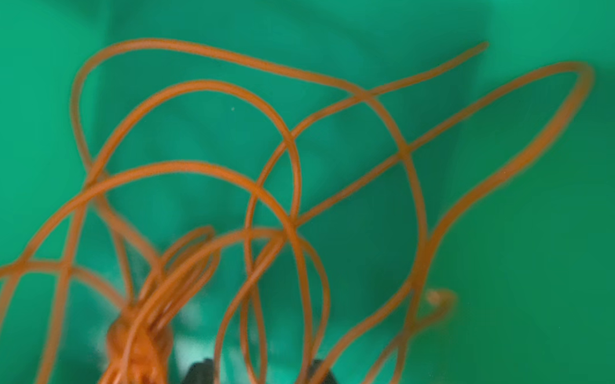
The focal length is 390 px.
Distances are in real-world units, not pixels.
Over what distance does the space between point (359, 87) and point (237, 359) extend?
0.269 feet

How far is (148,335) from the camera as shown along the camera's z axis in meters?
0.111

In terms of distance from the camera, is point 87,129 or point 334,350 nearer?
point 87,129

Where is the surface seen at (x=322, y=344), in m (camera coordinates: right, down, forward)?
(0.003, 0.042, 0.123)

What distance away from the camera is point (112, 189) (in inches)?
4.12

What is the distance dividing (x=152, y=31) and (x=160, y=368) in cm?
8.7

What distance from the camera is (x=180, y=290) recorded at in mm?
113

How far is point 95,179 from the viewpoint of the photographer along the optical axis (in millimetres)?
103

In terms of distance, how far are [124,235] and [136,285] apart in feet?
0.047

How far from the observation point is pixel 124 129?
0.332ft

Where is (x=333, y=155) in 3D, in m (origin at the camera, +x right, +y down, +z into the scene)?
(0.006, -0.010, 0.111)

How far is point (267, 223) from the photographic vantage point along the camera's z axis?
113 mm

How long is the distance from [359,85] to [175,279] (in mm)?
73

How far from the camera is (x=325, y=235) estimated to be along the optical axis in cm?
11.6

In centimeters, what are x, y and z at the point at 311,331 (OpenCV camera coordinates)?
(0.0, 3.8, 12.1)

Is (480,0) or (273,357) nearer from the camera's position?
(480,0)

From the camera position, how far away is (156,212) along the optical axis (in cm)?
10.8

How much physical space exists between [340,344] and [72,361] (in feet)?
0.263

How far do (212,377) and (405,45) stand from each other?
89 millimetres

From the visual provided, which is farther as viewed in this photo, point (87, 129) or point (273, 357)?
point (273, 357)

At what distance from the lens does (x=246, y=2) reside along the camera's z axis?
96 mm
